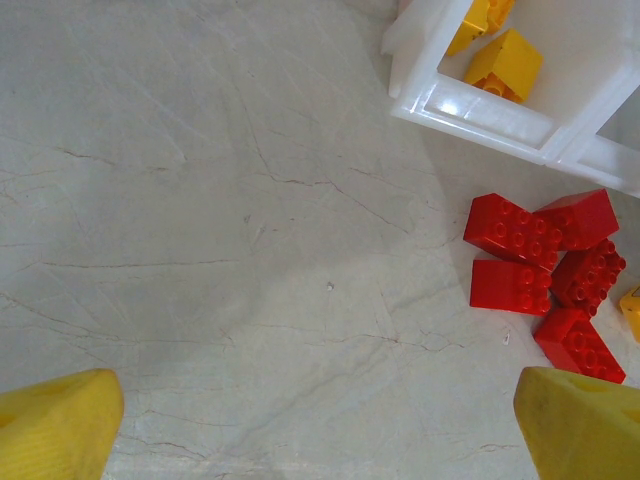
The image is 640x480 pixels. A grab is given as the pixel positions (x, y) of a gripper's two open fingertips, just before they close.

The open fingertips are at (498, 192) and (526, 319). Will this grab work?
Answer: Yes

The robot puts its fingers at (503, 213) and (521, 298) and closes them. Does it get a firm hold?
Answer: No

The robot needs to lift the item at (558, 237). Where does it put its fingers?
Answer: [[508, 198], [519, 325]]

